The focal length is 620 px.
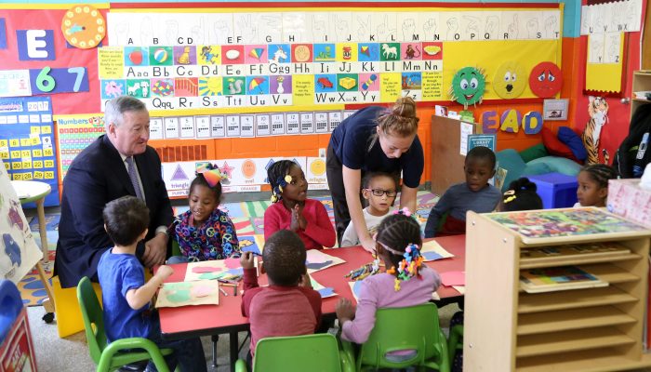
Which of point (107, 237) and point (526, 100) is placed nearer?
point (107, 237)

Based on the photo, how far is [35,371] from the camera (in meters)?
2.36

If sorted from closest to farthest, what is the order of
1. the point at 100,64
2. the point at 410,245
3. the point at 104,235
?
the point at 410,245 → the point at 104,235 → the point at 100,64

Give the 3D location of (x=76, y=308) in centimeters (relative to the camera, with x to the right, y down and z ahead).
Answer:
(-133, 65, 332)

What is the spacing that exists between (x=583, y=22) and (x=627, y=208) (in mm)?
5178

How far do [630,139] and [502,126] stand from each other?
5.61 feet

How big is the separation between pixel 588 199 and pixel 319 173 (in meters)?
3.49

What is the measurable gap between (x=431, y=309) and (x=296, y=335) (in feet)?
1.54

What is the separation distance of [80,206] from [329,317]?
136 cm

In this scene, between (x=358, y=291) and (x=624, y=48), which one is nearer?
(x=358, y=291)

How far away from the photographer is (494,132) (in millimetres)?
6520

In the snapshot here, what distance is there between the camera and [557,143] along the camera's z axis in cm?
657

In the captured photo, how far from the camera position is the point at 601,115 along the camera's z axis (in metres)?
6.29

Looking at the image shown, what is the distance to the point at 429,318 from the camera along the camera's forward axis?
6.94 feet

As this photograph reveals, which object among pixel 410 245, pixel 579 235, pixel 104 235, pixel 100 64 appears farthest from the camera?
pixel 100 64

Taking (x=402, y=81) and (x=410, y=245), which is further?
(x=402, y=81)

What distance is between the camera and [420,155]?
3.15 metres

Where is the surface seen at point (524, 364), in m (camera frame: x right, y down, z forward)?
(0.63, 0.56, 1.96)

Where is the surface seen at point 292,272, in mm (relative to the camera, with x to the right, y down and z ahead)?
(-109, 283, 2047)

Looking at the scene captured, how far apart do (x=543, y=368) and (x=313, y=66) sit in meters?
4.54

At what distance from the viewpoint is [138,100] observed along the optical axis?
2.94m

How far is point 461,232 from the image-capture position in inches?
132

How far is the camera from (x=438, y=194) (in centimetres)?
649
